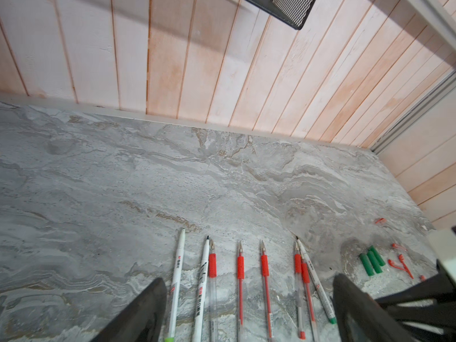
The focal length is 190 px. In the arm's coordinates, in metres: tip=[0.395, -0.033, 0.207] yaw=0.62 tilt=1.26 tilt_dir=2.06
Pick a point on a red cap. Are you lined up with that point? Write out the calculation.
Red cap: at (212, 255)
Going straight down, the gripper lands at: (188, 334)
Error right in the picture ≈ 0.014 m
Error up in the picture ≈ 0.086 m
Picture right, in the arm's axes = (cos(yaw), sin(yaw)) = (cos(0.62), sin(0.62)) = (0.814, 0.581)
Picture up, in the arm's axes = (-sin(yaw), cos(yaw)) = (-0.581, 0.814)
Move = error right × picture right + error up × picture up = 0.014 × (0.814, 0.581) + 0.086 × (-0.581, 0.814) = (-0.039, 0.078) m
Goal = tip + move = (0.395, -0.033) + (-0.039, 0.078) = (0.356, 0.045) m
Distance to move = √((-0.039)² + 0.078²) = 0.087 m
Lined up (within 0.02 m)? 0.087 ≥ 0.02, so no
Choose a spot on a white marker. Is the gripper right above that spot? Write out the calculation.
White marker: at (202, 280)
Going straight down, the gripper lands at: (188, 334)
Error right in the picture ≈ 0.005 m
Error up in the picture ≈ 0.054 m
Picture right, in the arm's axes = (cos(yaw), sin(yaw)) = (cos(0.62), sin(0.62)) = (0.814, 0.581)
Picture up, in the arm's axes = (-sin(yaw), cos(yaw)) = (-0.581, 0.814)
Move = error right × picture right + error up × picture up = 0.005 × (0.814, 0.581) + 0.054 × (-0.581, 0.814) = (-0.027, 0.047) m
Goal = tip + move = (0.395, -0.033) + (-0.027, 0.047) = (0.368, 0.014) m
Distance to move = √((-0.027)² + 0.047²) = 0.054 m
Lined up (within 0.02 m)? 0.054 ≥ 0.02, so no
